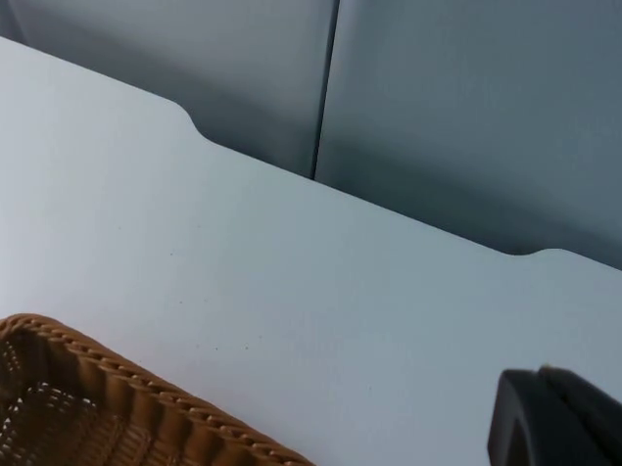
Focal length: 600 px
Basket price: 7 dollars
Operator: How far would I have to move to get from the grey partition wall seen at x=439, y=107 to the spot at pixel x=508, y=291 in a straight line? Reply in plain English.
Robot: Approximately 19.1 cm.
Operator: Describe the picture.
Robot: A white tabletop with a brown woven basket at the lower left, a grey panel behind it, and a dark gripper part at the lower right.
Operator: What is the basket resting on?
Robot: The basket is on the white tabletop.
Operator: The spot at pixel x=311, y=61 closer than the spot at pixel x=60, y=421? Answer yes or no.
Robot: no
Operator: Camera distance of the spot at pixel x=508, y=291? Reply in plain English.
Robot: Close to 58.7 cm.
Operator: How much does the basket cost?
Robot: 7 dollars
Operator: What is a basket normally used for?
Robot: Holding or carrying things
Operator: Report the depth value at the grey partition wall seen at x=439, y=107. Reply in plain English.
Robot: That's 56.6 cm.
